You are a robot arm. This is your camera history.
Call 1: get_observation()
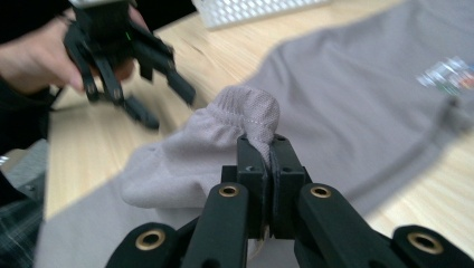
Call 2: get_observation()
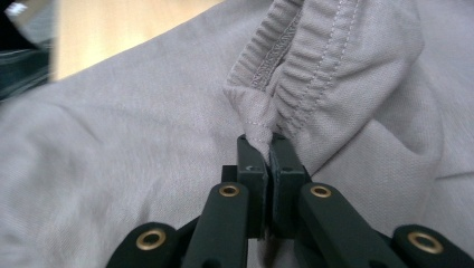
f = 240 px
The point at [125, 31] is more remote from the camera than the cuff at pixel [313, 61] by 8 cm.
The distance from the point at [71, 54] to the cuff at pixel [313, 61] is 17 cm.
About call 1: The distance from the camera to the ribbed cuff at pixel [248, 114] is 11 cm.
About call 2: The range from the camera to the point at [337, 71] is 8 cm.
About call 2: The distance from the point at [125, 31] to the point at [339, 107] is 16 cm.
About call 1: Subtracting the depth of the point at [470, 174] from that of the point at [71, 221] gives 6 cm.
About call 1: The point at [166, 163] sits 17 cm from the camera.
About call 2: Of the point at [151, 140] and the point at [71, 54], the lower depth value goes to the point at [151, 140].
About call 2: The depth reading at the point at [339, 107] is 9 cm.
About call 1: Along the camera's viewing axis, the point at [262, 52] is 37 cm out.
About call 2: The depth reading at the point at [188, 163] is 10 cm.
